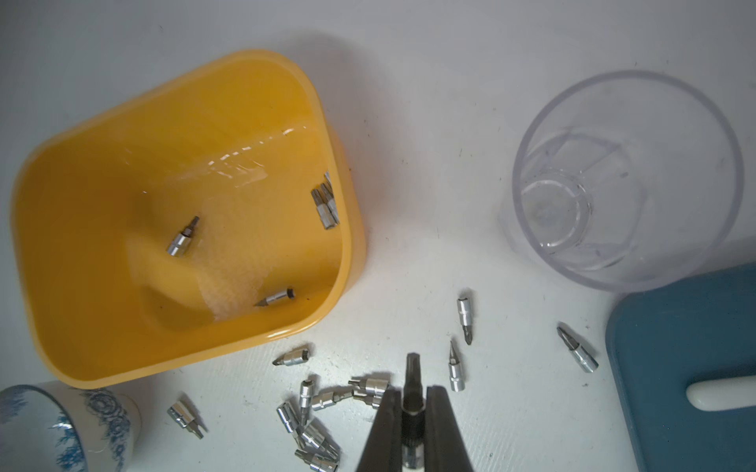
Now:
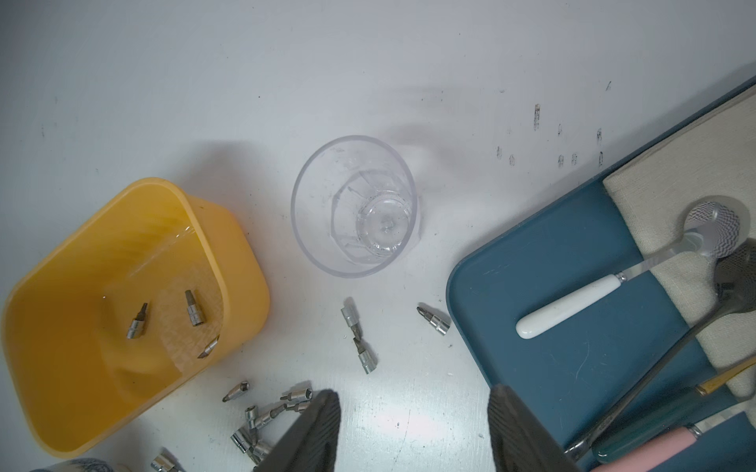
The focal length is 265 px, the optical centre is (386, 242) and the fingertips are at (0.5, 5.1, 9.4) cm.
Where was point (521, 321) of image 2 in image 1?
[697, 386]
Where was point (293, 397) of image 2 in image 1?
[369, 388]
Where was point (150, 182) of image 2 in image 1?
[267, 57]
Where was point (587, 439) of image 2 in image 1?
out of view
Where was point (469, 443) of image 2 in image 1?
out of view
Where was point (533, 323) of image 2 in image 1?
[716, 394]
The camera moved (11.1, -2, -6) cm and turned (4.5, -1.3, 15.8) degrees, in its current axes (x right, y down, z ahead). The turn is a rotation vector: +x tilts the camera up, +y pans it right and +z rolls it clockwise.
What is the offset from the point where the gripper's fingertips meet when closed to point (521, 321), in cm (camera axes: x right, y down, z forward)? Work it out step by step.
In image 1: (697, 386)
Lens distortion: small
With the camera's turn undone = (697, 386) rotated by (-4.5, 1.3, -15.8) degrees = (755, 320)
Parallax in x = 755 - 521 = 234 px
Pixels from centre = 755 - 386 = 369 px
Depth = (focal length * move right - pixels from centre * move ahead) / parallax = (265 * 11.1 - 369 * (-6)) / 234 = (2941.5 - (-2214)) / 234 = 5155.5 / 234 = 22.0 cm
Right of the camera ~ 11.1 cm
Down from the camera ~ 6.1 cm
From the fingertips = (right, down, depth) - fingertips = (11.1, 6.1, 22.0) - (0.5, 5.1, 9.4) = (10.6, 1.0, 12.6) cm
If I closed now, would that point be between the fingertips? no
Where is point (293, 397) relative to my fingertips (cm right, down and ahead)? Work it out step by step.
In image 1: (369, 388)
Lens distortion: small
With the camera's turn undone = (369, 388) rotated by (-4.5, 1.3, -15.8) degrees = (420, 414)
Parallax in x = 420 - 293 = 127 px
Pixels from centre = 420 - 386 = 34 px
Depth = (focal length * move right - pixels from centre * move ahead) / parallax = (265 * 11.1 - 34 * (-6)) / 127 = (2941.5 - (-204)) / 127 = 3145.5 / 127 = 24.8 cm
Right of the camera ~ -8.7 cm
Down from the camera ~ 13.6 cm
From the fingertips = (right, down, depth) - fingertips = (-8.7, 13.6, 24.8) - (0.5, 5.1, 9.4) = (-9.2, 8.5, 15.4) cm
If I closed now, would that point be between the fingertips? no
